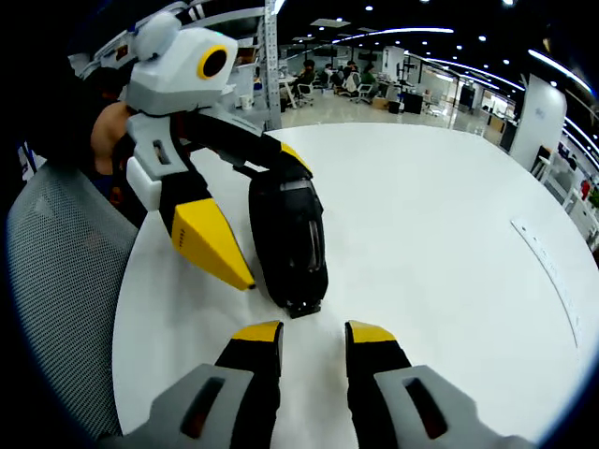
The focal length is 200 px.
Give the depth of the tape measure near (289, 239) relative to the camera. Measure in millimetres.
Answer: Somewhere near 115 mm.
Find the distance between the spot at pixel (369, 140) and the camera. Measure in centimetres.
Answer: 37.8 cm from the camera.
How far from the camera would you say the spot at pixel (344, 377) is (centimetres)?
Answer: The depth is 10.8 cm.
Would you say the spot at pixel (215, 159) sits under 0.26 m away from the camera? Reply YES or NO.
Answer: NO
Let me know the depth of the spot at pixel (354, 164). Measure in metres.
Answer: About 0.303 m.
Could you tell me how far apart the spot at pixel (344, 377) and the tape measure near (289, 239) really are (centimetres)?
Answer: approx 10.3 cm
